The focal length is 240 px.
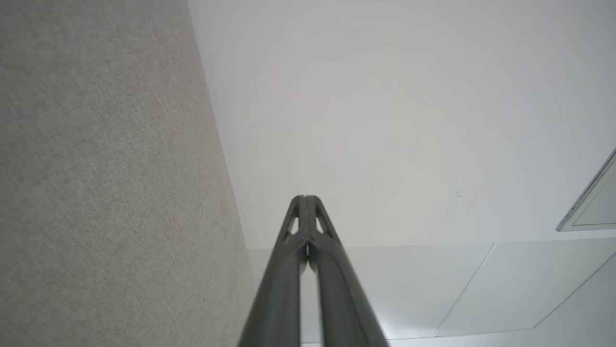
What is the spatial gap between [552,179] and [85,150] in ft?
3.101

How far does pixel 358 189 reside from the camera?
2.237ft

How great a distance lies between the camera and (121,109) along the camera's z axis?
0.178 metres

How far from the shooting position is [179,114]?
0.857ft

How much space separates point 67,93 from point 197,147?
0.543 feet

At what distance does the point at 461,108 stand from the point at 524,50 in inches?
5.95

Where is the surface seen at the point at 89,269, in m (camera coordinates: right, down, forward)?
(-0.144, 0.070, 0.148)

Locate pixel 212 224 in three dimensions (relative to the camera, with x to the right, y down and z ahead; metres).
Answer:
(-0.135, 0.086, 0.337)

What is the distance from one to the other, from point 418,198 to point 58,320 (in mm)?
727

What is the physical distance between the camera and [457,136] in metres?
0.564

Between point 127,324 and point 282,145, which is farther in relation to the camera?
point 282,145

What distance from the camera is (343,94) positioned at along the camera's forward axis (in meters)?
0.539

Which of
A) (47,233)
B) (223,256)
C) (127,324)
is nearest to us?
(47,233)

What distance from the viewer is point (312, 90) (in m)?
0.538

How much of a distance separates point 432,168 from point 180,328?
623 millimetres

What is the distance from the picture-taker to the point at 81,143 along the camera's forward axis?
0.145m

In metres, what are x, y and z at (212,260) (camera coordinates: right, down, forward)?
(-0.134, 0.136, 0.332)

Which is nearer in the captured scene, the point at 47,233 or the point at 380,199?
the point at 47,233

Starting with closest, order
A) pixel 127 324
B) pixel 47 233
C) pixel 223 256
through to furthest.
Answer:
pixel 47 233
pixel 127 324
pixel 223 256

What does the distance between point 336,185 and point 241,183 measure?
0.901 ft

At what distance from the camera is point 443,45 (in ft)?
1.491

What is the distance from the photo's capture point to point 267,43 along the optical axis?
0.484 metres

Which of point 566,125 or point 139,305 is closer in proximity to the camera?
point 139,305
